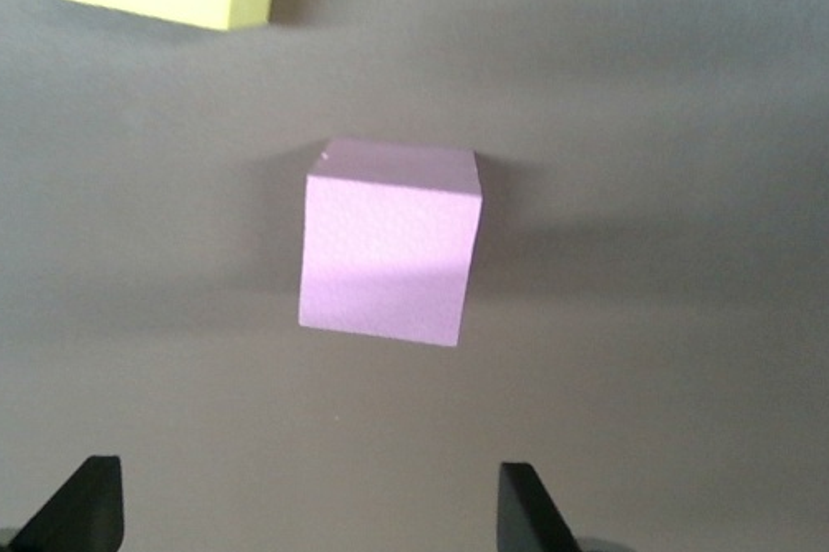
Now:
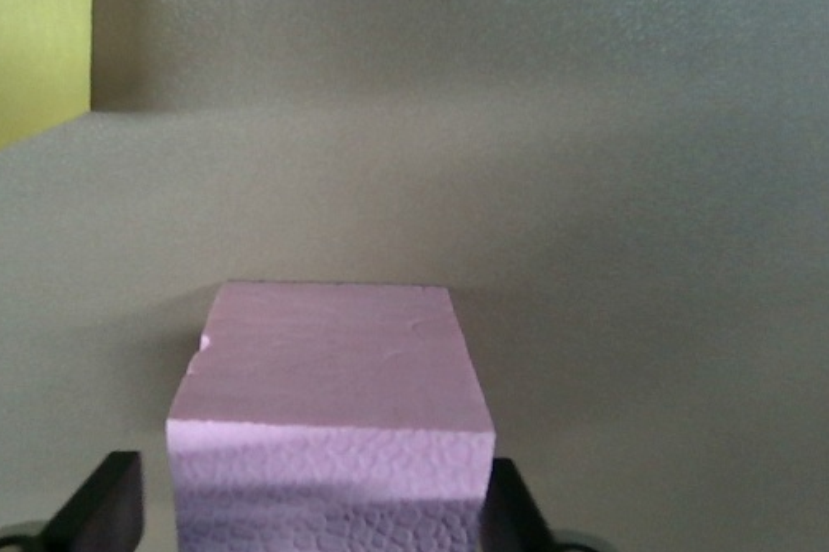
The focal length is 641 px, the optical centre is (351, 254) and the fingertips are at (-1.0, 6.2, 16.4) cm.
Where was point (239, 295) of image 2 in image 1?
[344, 142]
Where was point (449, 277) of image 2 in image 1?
[473, 144]
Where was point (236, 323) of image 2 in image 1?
[342, 151]
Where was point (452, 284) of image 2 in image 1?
[474, 149]
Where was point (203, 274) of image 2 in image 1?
[321, 131]
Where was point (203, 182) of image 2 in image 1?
[328, 73]
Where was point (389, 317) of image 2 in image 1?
[434, 157]
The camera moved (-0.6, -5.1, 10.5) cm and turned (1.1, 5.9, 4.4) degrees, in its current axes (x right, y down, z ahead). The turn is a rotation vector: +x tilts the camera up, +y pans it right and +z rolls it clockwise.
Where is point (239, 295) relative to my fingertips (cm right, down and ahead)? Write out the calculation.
In image 1: (344, 142)
Lens distortion: small
With the camera's turn undone = (344, 142) rotated by (-1.1, -5.9, -4.4) degrees = (270, 157)
Parallax in y = 157 - 295 = -138 px
Pixels from centre = 157 - 254 = -97 px
Depth = (focal length × move down - pixels from centre × move ahead) / parallax = (641 × (-5.1) - (-97) × 10.5) / (-138) = (-3269.1 - (-1018.5)) / (-138) = -2250.6 / (-138) = 16.3 cm
Right of the camera = (x - centre x) × depth / focal length = (239 - 351) × 16.3 / 641 = -2.8 cm
Down from the camera = (y - centre y) × depth / focal length = (295 - 254) × 16.3 / 641 = 1.0 cm
Offset = (right, down, depth) - fingertips = (-2.8, 1.0, 16.3) - (-1.0, 6.2, 16.4) = (-1.8, -5.2, -0.1) cm
If I closed now, would that point be between the fingertips? no
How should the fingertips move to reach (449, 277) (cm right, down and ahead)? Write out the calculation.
In image 1: (473, 144)
Lens distortion: small
With the camera's turn undone = (473, 144) rotated by (-1.1, -5.9, -4.4) degrees = (397, 152)
Parallax in y = 152 - 277 = -125 px
Pixels from centre = 152 - 254 = -102 px
Depth = (focal length × move down - pixels from centre × move ahead) / parallax = (641 × (-5.1) - (-102) × 10.5) / (-125) = (-3269.1 - (-1071)) / (-125) = -2198.1 / (-125) = 17.6 cm
Right of the camera = (x - centre x) × depth / focal length = (449 - 351) × 17.6 / 641 = 2.7 cm
Down from the camera = (y - centre y) × depth / focal length = (277 - 254) × 17.6 / 641 = 0.6 cm
Offset = (right, down, depth) - fingertips = (2.7, 0.6, 17.6) - (-1.0, 6.2, 16.4) = (3.7, -5.6, 1.2) cm
If I closed now, would that point be between the fingertips? no
